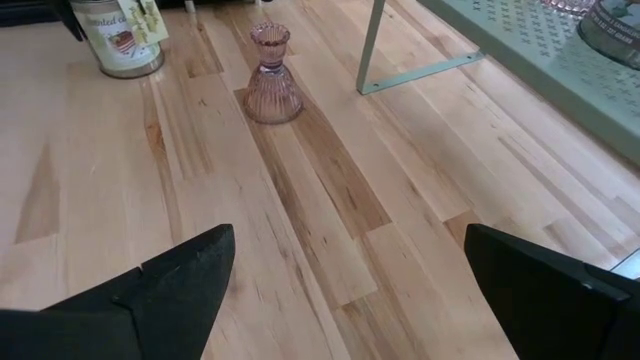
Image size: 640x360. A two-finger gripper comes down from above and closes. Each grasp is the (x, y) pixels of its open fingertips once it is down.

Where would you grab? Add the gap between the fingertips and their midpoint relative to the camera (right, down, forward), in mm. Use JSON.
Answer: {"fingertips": [[243, 58], [299, 65]], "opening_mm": 58, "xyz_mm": [-57, -123, 333]}

